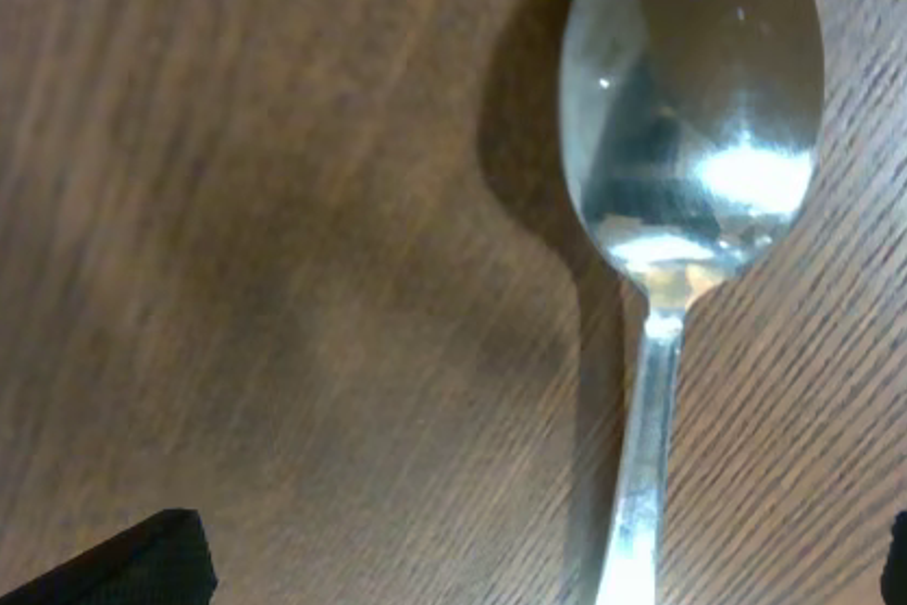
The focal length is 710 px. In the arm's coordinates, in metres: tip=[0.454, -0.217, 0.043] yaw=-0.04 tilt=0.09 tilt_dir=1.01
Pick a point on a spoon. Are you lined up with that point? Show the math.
Spoon: at (692, 29)
Where the gripper would land: (529, 381)
Error right in the image ≈ 0.024 m
Error up in the image ≈ 0.066 m
Image right, in the arm's axes = (cos(yaw), sin(yaw)) = (cos(-0.04), sin(-0.04)) = (0.999, -0.040)
Image up, in the arm's axes = (-sin(yaw), cos(yaw)) = (0.040, 0.999)
Move = error right × image right + error up × image up = 0.024 × (0.999, -0.040) + 0.066 × (0.040, 0.999) = (0.027, 0.065) m
Target = tip + move = (0.454, -0.217) + (0.027, 0.065) = (0.481, -0.152) m
Length of the move = √(0.027² + 0.065²) = 0.070 m
Lined up (within 0.02 m)? 0.070 ≥ 0.02, so no
